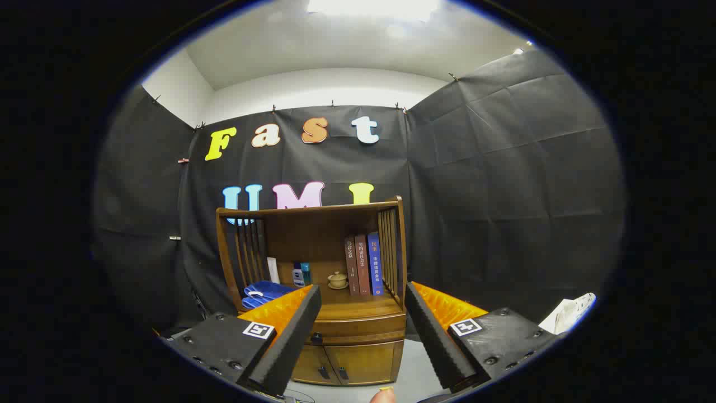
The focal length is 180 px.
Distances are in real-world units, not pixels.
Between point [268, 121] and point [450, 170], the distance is 144 cm.
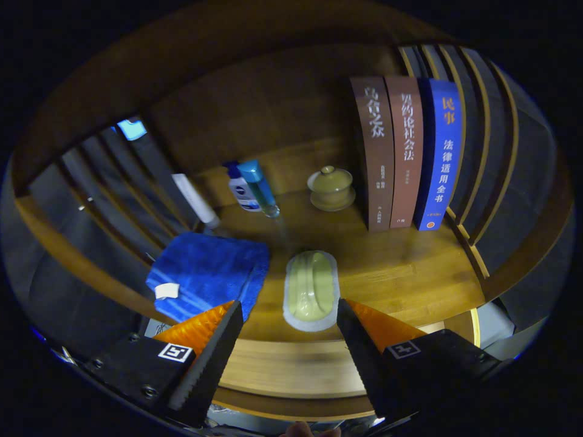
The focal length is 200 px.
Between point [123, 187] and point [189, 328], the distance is 32 cm.
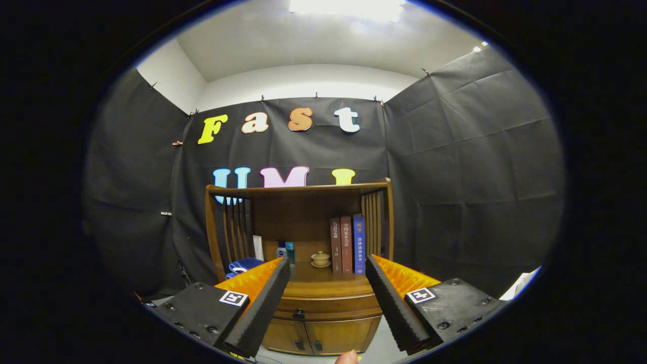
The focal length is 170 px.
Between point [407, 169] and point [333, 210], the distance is 68 cm.
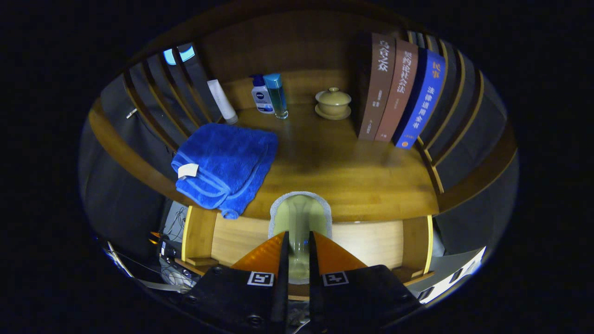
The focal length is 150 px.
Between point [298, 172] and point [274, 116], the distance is 20 cm.
